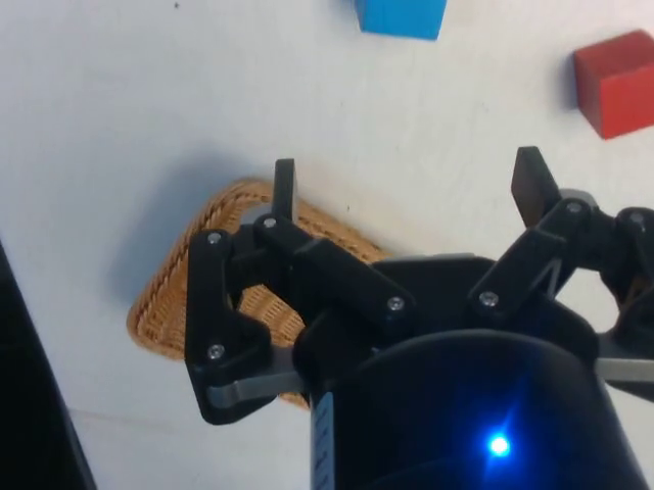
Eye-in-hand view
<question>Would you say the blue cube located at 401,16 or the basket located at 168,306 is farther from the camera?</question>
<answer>the basket</answer>
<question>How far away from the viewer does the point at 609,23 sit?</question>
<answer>44 centimetres</answer>
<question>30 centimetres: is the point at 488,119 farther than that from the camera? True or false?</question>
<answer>true</answer>
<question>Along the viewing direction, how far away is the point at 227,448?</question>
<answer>75 centimetres</answer>
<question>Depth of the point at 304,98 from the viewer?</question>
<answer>46 centimetres</answer>
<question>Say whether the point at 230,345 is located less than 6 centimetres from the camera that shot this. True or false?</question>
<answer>false</answer>
